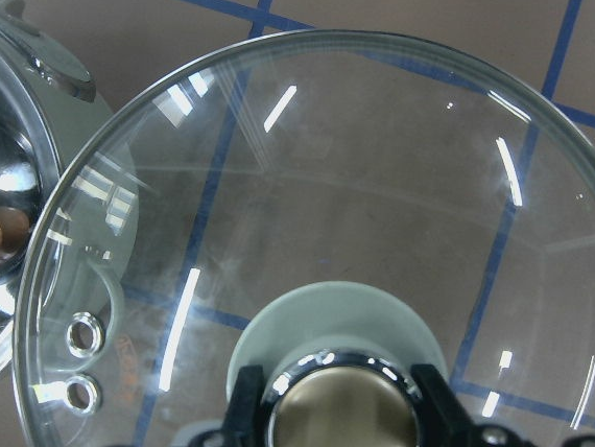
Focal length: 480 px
How far does the surface at x=30, y=287 lie from the point of view of this shot? Roughly is fine. Answer: 19 cm
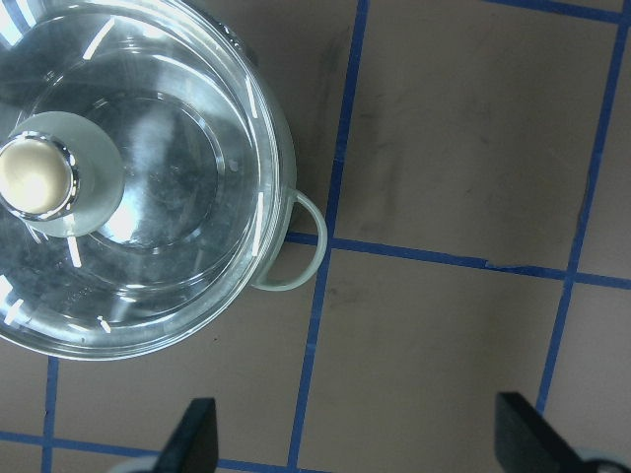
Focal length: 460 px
How far does the surface at x=486, y=209 lie from the point of view of this shot? Roughly is fine. Answer: 43 cm
